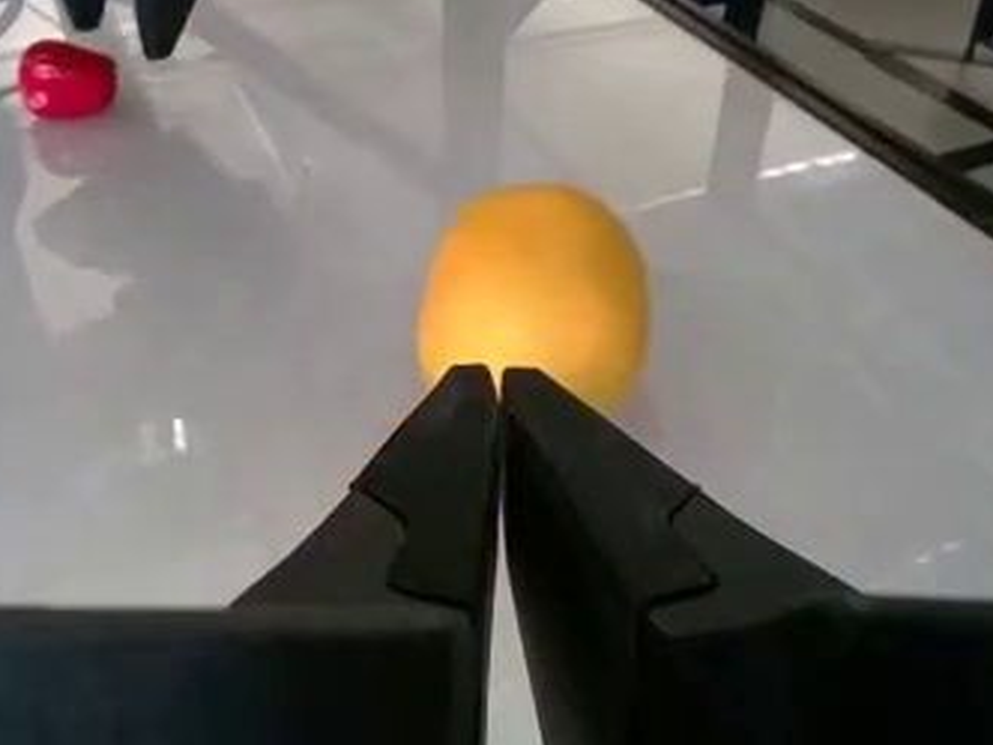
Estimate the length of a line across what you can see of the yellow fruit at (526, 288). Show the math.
Actual size ≈ 5.3 cm
Edge pixels: (430, 272), (648, 309)
Size in the image = √((648 - 430)² + (309 - 272)²) = 221 px
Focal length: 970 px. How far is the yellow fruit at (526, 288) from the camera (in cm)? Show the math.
Distance = focal length × actual size / size in the image = 970 × 5.3 / 221 = 23.3 cm
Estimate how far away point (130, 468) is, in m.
0.236
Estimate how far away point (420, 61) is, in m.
0.408
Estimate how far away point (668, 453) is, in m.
0.238
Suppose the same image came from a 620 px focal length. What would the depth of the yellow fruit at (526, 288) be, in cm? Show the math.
Distance = focal length × actual size / size in the image = 620 × 5.3 / 221 = 14.9 cm
